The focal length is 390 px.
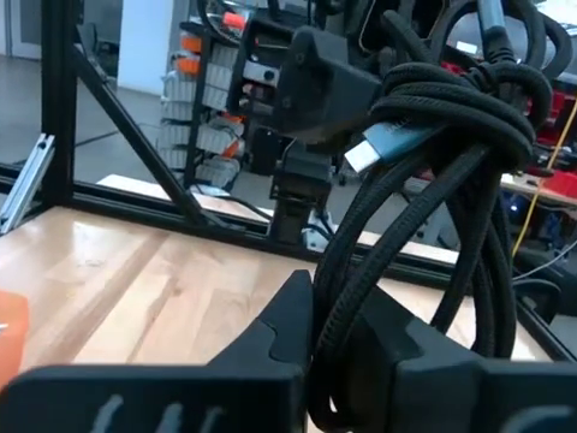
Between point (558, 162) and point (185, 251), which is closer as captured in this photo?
point (185, 251)

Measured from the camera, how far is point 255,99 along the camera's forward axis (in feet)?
0.756

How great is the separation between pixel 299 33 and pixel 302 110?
3.9cm

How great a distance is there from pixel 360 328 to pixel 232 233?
504 mm

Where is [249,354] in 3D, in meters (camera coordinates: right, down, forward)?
(-0.006, 0.022, 0.060)

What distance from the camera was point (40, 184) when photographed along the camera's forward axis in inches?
21.34

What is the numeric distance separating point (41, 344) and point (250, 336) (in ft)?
1.117

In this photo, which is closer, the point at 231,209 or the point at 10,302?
the point at 10,302

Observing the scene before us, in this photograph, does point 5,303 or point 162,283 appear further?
point 162,283

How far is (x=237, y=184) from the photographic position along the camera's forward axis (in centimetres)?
303.8

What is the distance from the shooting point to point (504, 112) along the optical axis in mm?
82

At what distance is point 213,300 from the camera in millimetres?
438

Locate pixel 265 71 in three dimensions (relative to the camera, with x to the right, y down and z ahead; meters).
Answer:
(-0.014, -0.084, 0.224)

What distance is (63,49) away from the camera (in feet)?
1.611

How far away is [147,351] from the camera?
1.126 feet

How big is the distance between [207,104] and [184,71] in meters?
0.244

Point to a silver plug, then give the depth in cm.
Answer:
(385,142), 8.7 cm

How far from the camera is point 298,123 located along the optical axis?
8.23 inches
